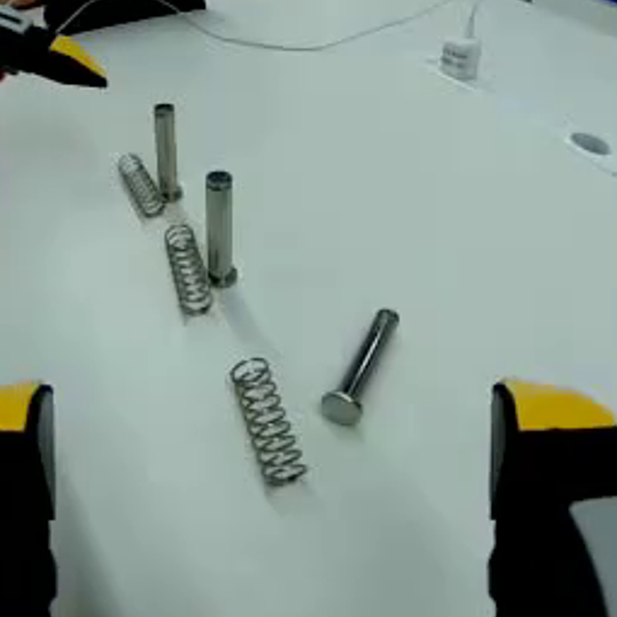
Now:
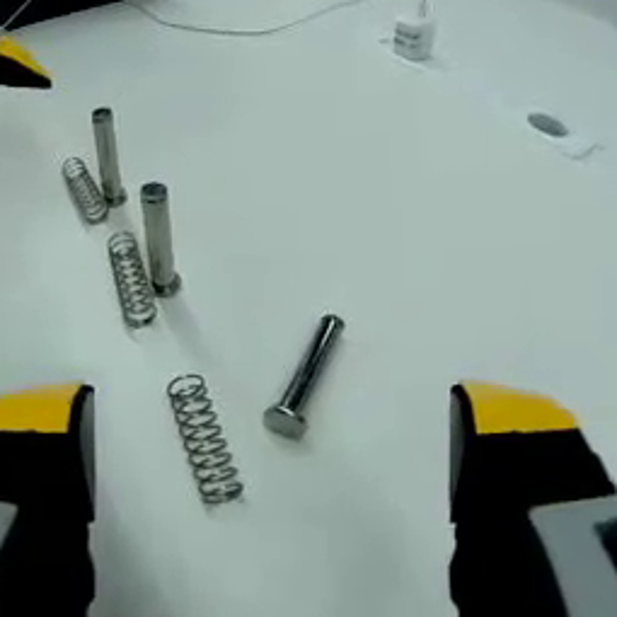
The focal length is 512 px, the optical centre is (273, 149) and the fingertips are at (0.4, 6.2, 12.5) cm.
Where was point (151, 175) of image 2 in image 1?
[216, 165]
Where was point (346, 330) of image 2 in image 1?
[400, 324]
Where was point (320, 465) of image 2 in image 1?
[372, 453]
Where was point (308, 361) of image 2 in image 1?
[364, 351]
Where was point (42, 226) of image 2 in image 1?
[95, 218]
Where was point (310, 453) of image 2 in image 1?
[363, 442]
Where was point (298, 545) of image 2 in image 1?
[353, 532]
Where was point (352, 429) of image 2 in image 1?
[405, 419]
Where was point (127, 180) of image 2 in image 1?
[185, 176]
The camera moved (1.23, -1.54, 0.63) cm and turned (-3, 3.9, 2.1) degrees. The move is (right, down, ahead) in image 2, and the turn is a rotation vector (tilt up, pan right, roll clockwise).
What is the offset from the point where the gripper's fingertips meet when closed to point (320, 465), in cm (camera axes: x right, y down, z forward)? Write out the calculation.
In image 1: (372, 453)
Lens distortion: too large to triangulate
Estimated depth ≈ 16.3 cm
Right of the camera ≈ 1.7 cm
Down from the camera ≈ 11.7 cm
From the fingertips = (right, down, depth) − fingertips = (1.7, 11.7, 16.3) − (0.4, 6.2, 12.5) = (1.3, 5.5, 3.8) cm
Is that point where the fingertips would close? no
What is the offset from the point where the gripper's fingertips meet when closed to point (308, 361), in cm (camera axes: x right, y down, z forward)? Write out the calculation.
In image 1: (364, 351)
Lens distortion: large, but it has little effect on this depth
Corrected for the turn = (364, 351) rotated by (3, -3.9, -2.1) degrees = (334, 316)
Disparity in y = 316 − 361 = -45 px
Pixels from centre = 316 − 149 = 167 px
Depth = (focal length × move down − pixels from centre × move ahead) / disparity = (512 × (-1.54) − 167 × 0.63) / (-45) = (-788.48 − 105.21) / (-45) = -893.69 / (-45) = 19.9 cm
Right of the camera ≈ 1.4 cm
Down from the camera ≈ 8.7 cm
From the fingertips = (right, down, depth) − fingertips = (1.4, 8.7, 19.9) − (0.4, 6.2, 12.5) = (1.0, 2.5, 7.4) cm
Is that point where the fingertips would close? no
